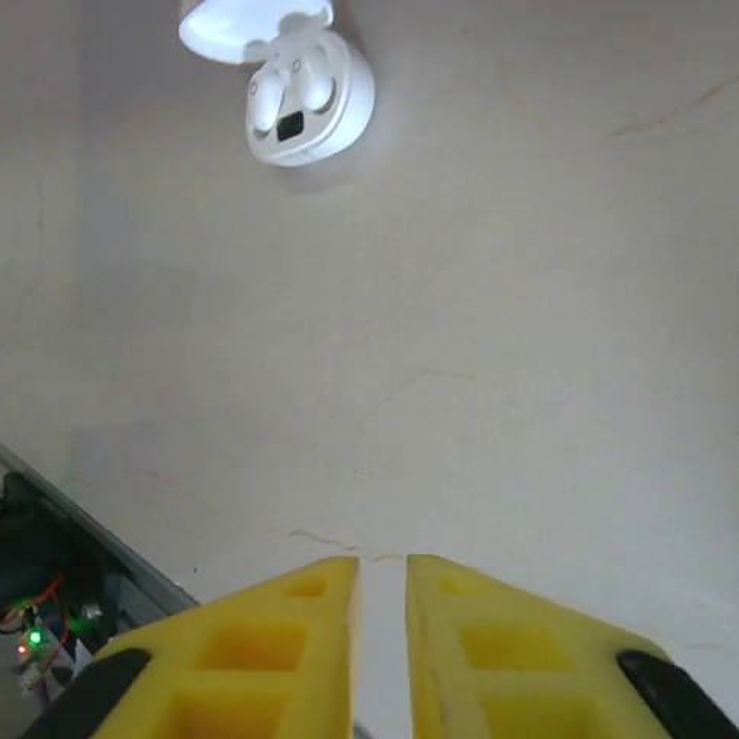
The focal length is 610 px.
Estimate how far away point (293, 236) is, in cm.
24.7
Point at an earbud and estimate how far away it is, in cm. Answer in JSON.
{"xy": [311, 70], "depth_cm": 20.2}
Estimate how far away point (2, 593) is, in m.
0.391
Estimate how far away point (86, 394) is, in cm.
39.9
